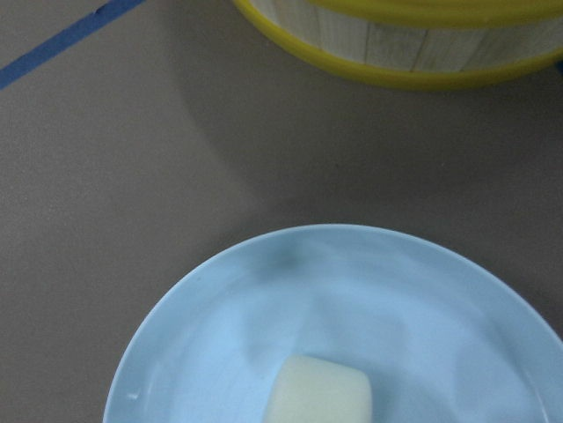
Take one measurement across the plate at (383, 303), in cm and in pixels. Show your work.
Physical size ≈ 14.6 cm
Edge pixels: (142, 323), (546, 323)
Size in pixels = 546 - 142 = 404 px
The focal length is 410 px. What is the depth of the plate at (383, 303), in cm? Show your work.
Depth = focal length × physical size / size in pixels = 410 × 14.6 / 404 = 14.8 cm
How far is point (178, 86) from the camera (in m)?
0.187
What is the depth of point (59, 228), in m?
0.193
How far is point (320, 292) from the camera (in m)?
0.168
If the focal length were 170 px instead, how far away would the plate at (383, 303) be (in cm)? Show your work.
Depth = focal length × physical size / size in pixels = 170 × 14.6 / 404 = 6.1 cm
